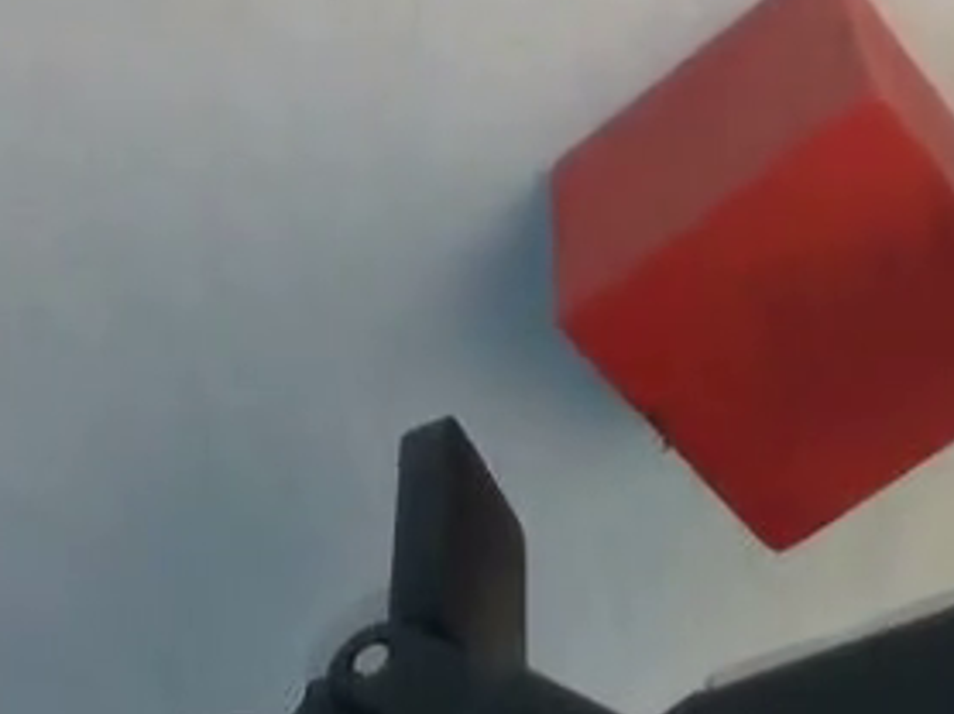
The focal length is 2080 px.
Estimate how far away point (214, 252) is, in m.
0.31
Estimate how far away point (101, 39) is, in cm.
29.5
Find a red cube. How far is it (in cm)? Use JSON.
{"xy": [801, 269], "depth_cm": 26.0}
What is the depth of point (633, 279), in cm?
26.1
